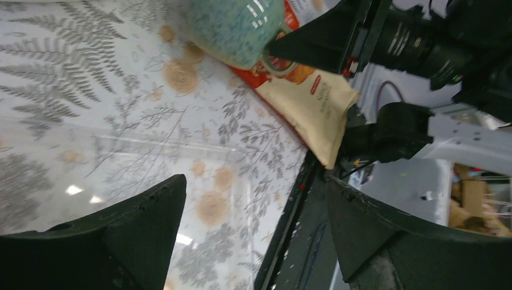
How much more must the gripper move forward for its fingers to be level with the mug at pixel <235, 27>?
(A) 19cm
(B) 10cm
A
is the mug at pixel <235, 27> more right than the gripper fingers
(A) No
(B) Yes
A
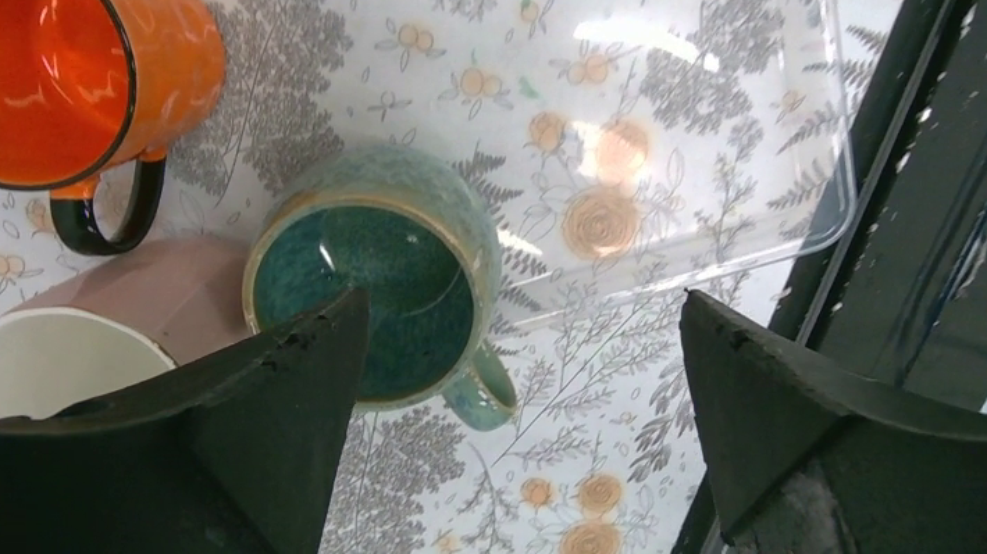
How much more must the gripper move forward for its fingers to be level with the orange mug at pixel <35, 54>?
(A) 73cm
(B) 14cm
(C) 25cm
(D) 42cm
B
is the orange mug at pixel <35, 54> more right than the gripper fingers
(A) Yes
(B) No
B
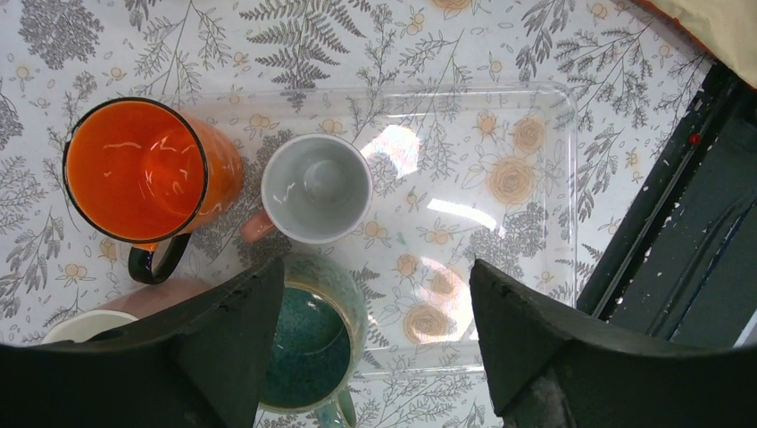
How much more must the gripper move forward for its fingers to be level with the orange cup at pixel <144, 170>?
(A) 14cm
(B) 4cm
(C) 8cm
A
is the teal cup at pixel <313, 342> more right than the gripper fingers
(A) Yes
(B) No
B
